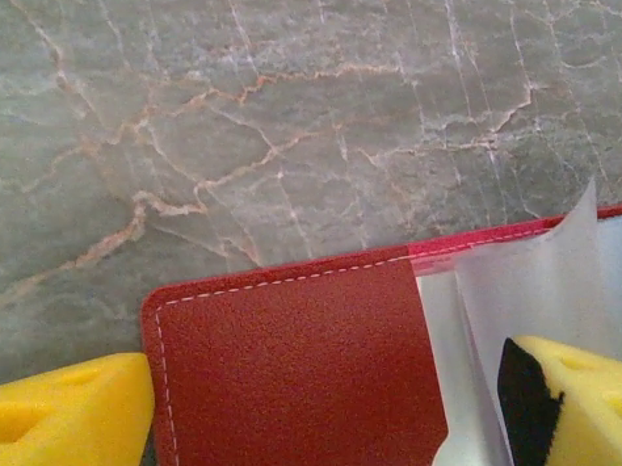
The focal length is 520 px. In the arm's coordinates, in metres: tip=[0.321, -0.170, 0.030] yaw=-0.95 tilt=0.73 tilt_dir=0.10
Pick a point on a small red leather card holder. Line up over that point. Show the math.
Small red leather card holder: pixel (293, 372)
Going straight down, the gripper lands at: (296, 351)
Offset right in the image ≈ -0.001 m
Offset up in the image ≈ -0.004 m
Image right, in the arm's axes = (cos(yaw), sin(yaw)) = (cos(-0.95), sin(-0.95)) = (0.582, -0.813)
Image up, in the arm's axes = (-sin(yaw), cos(yaw)) = (0.813, 0.582)
Move = offset right * image right + offset up * image up = -0.001 * (0.582, -0.813) + (-0.004) * (0.813, 0.582) = (-0.004, -0.002) m
Goal = tip + move = (0.321, -0.170) + (-0.004, -0.002) = (0.317, -0.172) m
Length of the move = sqrt((-0.004)^2 + (-0.002)^2) = 0.004 m
Already lined up (within 0.02 m)? 0.004 < 0.02, so yes
